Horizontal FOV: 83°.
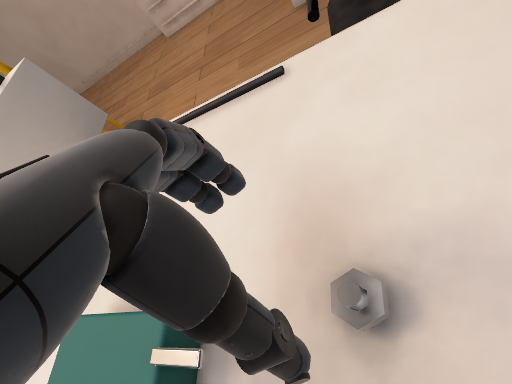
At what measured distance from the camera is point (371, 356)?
7.57 inches

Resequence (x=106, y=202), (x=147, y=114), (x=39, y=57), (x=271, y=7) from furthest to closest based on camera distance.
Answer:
(x=39, y=57), (x=147, y=114), (x=271, y=7), (x=106, y=202)

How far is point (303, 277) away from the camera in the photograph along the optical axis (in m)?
0.242

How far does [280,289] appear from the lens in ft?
0.818

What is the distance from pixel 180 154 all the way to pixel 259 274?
0.566ft

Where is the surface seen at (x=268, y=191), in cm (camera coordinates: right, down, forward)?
(1.3, -0.1, 30.5)

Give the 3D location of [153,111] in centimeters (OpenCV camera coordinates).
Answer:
(-83.5, -65.6, 234.9)

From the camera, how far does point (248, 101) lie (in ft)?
1.299

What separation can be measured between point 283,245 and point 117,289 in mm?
207

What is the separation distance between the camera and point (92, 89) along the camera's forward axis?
365.5cm

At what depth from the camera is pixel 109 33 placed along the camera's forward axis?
313.3cm

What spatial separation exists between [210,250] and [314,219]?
192mm

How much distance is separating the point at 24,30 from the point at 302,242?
4.253 metres

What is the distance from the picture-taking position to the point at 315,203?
0.267m

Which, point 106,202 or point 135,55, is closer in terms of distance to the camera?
point 106,202

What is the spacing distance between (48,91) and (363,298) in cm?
68.4

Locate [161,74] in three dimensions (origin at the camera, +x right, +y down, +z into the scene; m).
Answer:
(-0.852, -1.059, 2.601)

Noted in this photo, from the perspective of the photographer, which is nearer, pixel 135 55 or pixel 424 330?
pixel 424 330

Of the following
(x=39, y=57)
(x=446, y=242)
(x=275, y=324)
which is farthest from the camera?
(x=39, y=57)

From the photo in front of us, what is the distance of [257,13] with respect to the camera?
2.095 meters

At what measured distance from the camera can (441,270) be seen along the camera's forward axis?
7.55 inches

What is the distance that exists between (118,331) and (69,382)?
0.071 metres

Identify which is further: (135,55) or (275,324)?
(135,55)
